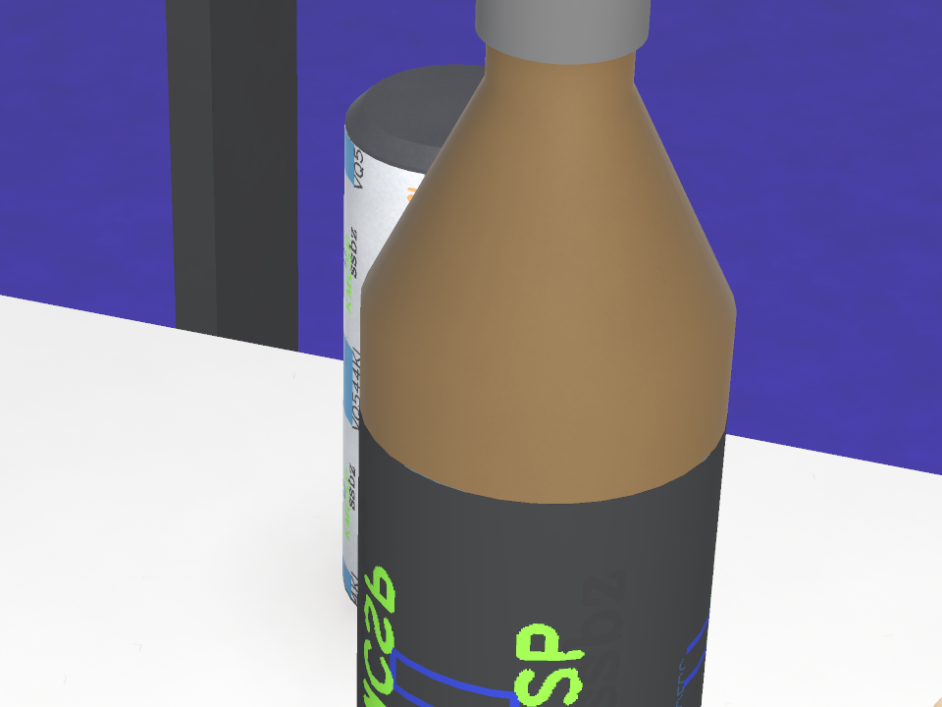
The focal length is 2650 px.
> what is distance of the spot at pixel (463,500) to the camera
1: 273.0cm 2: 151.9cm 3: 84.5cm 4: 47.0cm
4: 47.0cm
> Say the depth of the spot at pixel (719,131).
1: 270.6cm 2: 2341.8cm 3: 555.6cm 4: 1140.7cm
1: 270.6cm
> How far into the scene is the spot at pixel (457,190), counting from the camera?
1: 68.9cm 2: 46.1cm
2: 46.1cm
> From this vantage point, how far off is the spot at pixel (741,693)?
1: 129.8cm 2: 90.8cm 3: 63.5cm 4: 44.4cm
3: 63.5cm
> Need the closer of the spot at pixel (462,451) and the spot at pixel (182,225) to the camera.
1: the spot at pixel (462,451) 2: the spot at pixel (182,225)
1: the spot at pixel (462,451)
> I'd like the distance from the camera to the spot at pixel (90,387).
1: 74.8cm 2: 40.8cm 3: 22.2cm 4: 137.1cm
1: 74.8cm
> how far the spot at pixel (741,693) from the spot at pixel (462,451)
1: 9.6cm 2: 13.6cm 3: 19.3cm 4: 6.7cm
3: 19.3cm
